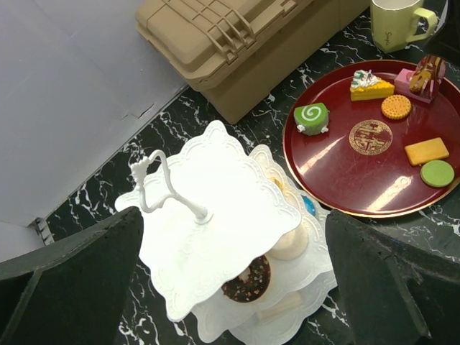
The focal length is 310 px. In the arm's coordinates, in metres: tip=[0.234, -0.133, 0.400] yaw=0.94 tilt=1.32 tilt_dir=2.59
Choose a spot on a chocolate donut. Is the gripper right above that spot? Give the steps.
Chocolate donut: pixel (244, 287)
Spot straight below the gripper: (301, 274)
Gap right in the picture ~ -0.065 m
Gap up in the picture ~ -0.014 m
Picture right, in the arm's axes = (cos(yaw), sin(yaw)) = (cos(0.94), sin(0.94)) = (0.590, 0.808)
Picture up, in the arm's axes = (-sin(yaw), cos(yaw)) = (-0.808, 0.590)
Move = gap right * picture right + gap up * picture up = -0.065 * (0.590, 0.808) + (-0.014) * (-0.808, 0.590) = (-0.027, -0.061) m
Target = tip + move = (0.234, -0.133) + (-0.027, -0.061) = (0.207, -0.194) m
Length of the move = sqrt((-0.027)**2 + (-0.061)**2) = 0.067 m
Lined up (within 0.02 m)? 0.067 >= 0.02, so no
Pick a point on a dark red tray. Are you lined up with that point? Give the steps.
Dark red tray: pixel (367, 185)
Spot straight below the gripper: (301, 274)
Gap right in the picture ~ 0.105 m
Gap up in the picture ~ 0.153 m
Picture right, in the arm's axes = (cos(yaw), sin(yaw)) = (cos(0.94), sin(0.94)) = (0.590, 0.808)
Picture up, in the arm's axes = (-sin(yaw), cos(yaw)) = (-0.808, 0.590)
Move = gap right * picture right + gap up * picture up = 0.105 * (0.590, 0.808) + 0.153 * (-0.808, 0.590) = (-0.062, 0.175) m
Target = tip + move = (0.234, -0.133) + (-0.062, 0.175) = (0.172, 0.042) m
Length of the move = sqrt((-0.062)**2 + 0.175**2) = 0.186 m
Lined up (within 0.02 m)? 0.186 >= 0.02, so no
